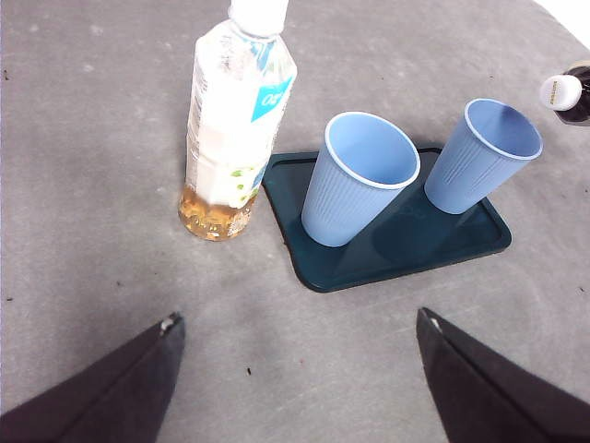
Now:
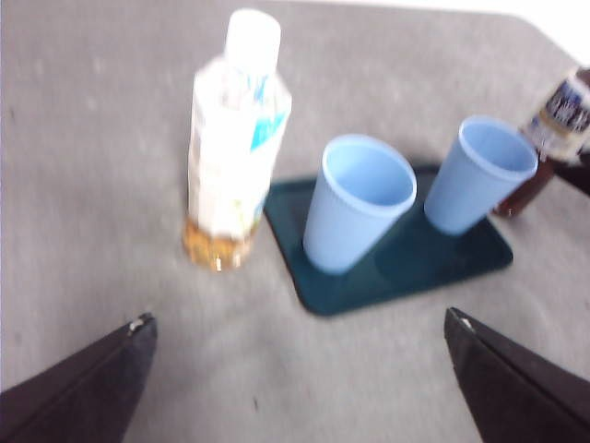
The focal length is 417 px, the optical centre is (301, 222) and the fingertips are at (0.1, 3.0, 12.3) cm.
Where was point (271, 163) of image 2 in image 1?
[272, 135]
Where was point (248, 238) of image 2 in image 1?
[246, 209]
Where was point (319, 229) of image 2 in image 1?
[318, 203]
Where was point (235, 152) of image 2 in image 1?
[236, 122]
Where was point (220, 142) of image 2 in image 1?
[221, 110]
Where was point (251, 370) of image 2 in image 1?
[245, 340]
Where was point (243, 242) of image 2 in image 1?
[241, 213]
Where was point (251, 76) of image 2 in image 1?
[256, 42]
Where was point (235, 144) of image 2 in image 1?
[237, 114]
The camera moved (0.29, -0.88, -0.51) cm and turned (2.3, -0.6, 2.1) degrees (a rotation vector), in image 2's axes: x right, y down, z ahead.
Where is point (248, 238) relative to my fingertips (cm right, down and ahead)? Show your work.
Same point in image 1: (246, 209)
Lens distortion: small
Without the rotation = (246, 209) rotated by (-2.3, 0.6, -2.1) degrees = (250, 228)
Shift in y = 228 - 238 = -10 px
Pixels from centre = 228 - 222 = 6 px
Depth = (focal length × move down - pixels from centre × move ahead) / shift = (417 × (-0.88) - 6 × (-0.51)) / (-10) = (-366.96 - (-3.06)) / (-10) = -363.9 / (-10) = 36.4 cm
Right of the camera = (x - centre x) × depth / focal length = (248 - 301) × 36.4 / 417 = -4.6 cm
Down from the camera = (y - centre y) × depth / focal length = (238 - 222) × 36.4 / 417 = 1.4 cm
Offset = (right, down, depth) - fingertips = (-4.6, 1.4, 36.4) - (0.1, 3.0, 12.3) = (-4.7, -1.6, 24.1) cm
Between the fingers? no
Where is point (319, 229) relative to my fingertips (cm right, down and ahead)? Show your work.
Same point in image 1: (318, 203)
Lens distortion: small, but the shift is too small to rely on once the turn is undone
Depth ≈ 36.6 cm
Right of the camera = (x - centre x) × depth / focal length = (319 - 301) × 36.6 / 417 = 1.6 cm
Down from the camera = (y - centre y) × depth / focal length = (229 - 222) × 36.6 / 417 = 0.6 cm
Offset = (right, down, depth) - fingertips = (1.6, 0.6, 36.6) - (0.1, 3.0, 12.3) = (1.5, -2.4, 24.3) cm
Between the fingers? no
